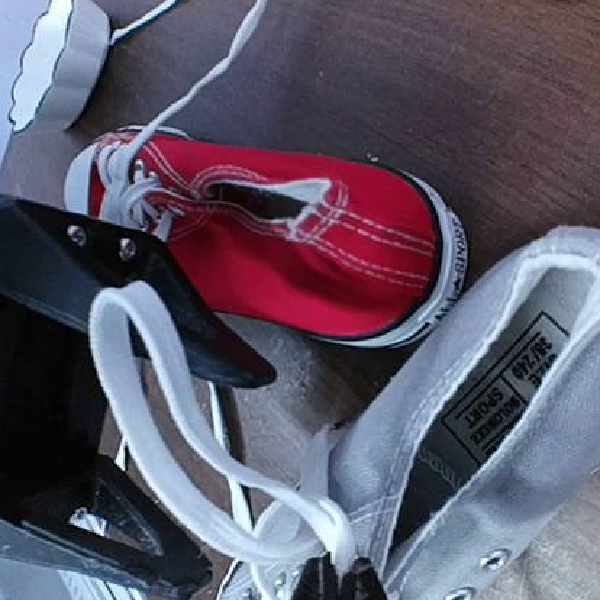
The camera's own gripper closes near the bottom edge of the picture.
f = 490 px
**Question:** Need the vertical delta between the gripper's pointing axis and the grey shoe at pixel [535, 405] in gripper coordinates. Use centimetres. Use signs: + is up.
**Answer:** 3.3

**Question:** Need the vertical delta between the gripper's pointing axis and the white scalloped bowl at pixel [65, 52] in gripper coordinates. Use centimetres. Count up as positive.
**Answer:** 14.8

**Question:** Need the vertical delta between the gripper's pointing axis and the red sneaker at pixel [339, 251] in gripper coordinates. Use centimetres. Positive means up.
**Answer:** 5.3

**Question:** left or right for the grey shoe at pixel [535, 405]
**Answer:** right

**Question:** Lateral shift needed to align the end effector with the white scalloped bowl at pixel [65, 52] in centimetres? Count right as positive.
**Answer:** -20.5

